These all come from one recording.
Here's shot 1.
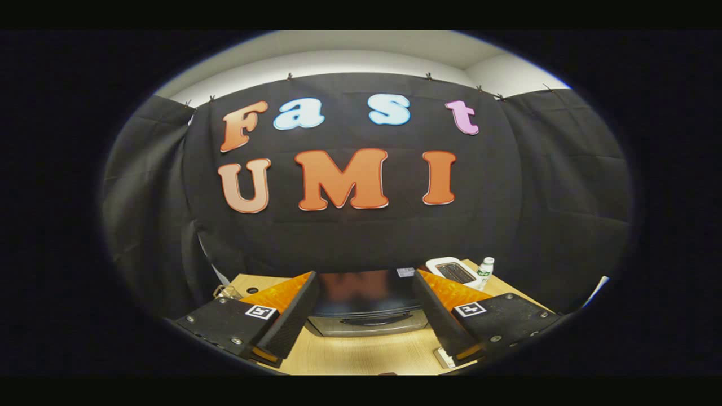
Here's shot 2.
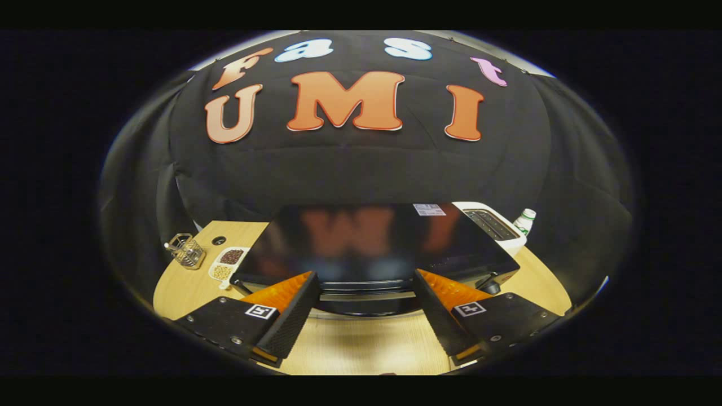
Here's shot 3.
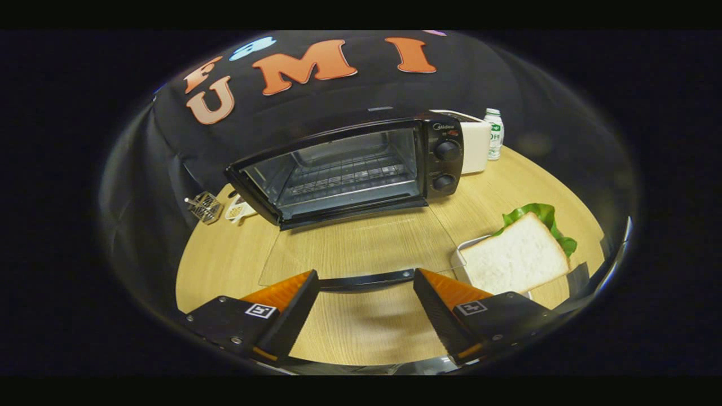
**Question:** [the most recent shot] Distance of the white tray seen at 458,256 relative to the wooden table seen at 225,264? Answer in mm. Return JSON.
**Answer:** {"estimate_mm": 494}

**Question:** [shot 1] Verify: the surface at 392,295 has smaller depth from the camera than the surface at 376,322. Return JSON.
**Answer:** {"estimate": false}

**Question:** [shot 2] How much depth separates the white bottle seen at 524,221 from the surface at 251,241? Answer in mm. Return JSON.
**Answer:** {"estimate_mm": 172}

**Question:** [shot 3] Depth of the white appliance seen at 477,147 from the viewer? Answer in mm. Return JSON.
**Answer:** {"estimate_mm": 337}

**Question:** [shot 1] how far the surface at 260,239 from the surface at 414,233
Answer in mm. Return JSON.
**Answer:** {"estimate_mm": 754}

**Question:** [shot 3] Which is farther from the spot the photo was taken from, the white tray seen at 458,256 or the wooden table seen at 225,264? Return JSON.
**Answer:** {"estimate": "wooden table"}

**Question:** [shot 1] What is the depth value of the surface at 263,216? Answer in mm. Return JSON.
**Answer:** {"estimate_mm": 782}

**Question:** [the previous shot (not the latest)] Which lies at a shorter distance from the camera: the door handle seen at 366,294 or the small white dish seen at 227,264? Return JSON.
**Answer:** {"estimate": "door handle"}

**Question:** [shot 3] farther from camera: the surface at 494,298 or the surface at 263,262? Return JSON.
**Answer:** {"estimate": "surface at 263,262"}

